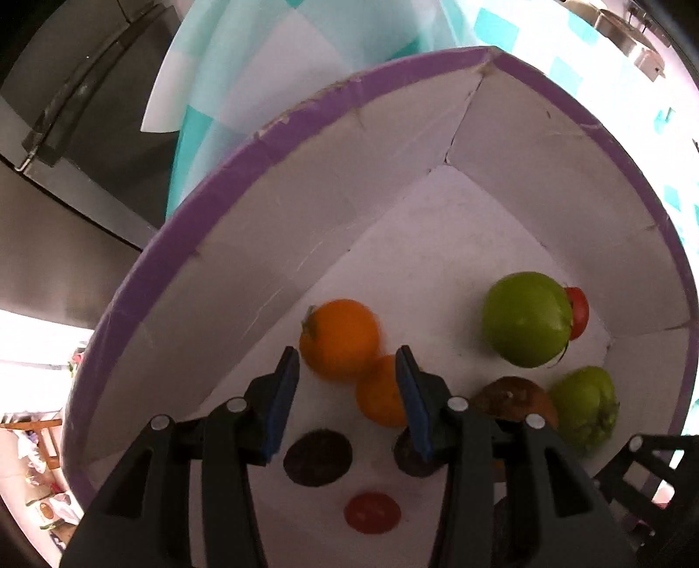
Prompt: Tell me if the surface at <204, 290> is farther away than the surface at <513, 171>.
Options: Yes | No
Response: No

Prompt: What's the camera depth reading for the surface at <217, 322>?
Options: 61 millimetres | 109 millimetres
Response: 109 millimetres

Prompt: Say the depth of the surface at <292, 491>.
Options: 140 millimetres | 64 millimetres
Response: 140 millimetres

Prompt: For this image, determine the depth of the surface at <290, 129>.
Options: 36 millimetres | 72 millimetres
Response: 72 millimetres

Prompt: What's the as-the-crow-flies distance from the surface at <290, 129> to the surface at <513, 171>?
Options: 491 millimetres | 288 millimetres | 837 millimetres | 169 millimetres
Response: 169 millimetres

